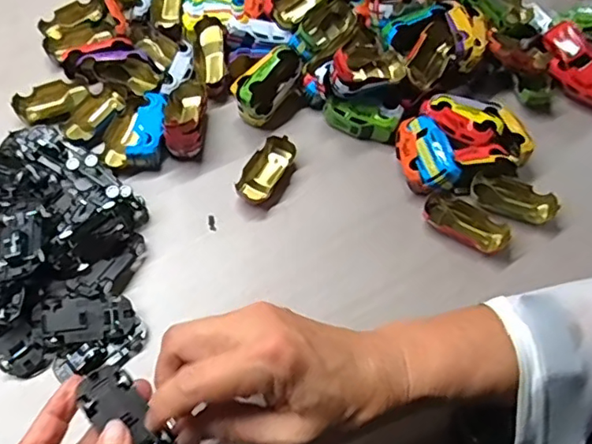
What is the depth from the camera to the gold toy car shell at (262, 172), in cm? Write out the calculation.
Edges: (288, 137), (248, 204)
Actual span across the line of sight ≈ 6.3 cm
Span in pixels = √((288 − 248)² + (204 − 137)²) = 78 px
Focal length ≈ 560 px
Depth = focal length × actual span ÷ span in pixels = 560 × 6.3 ÷ 78 = 45.2 cm
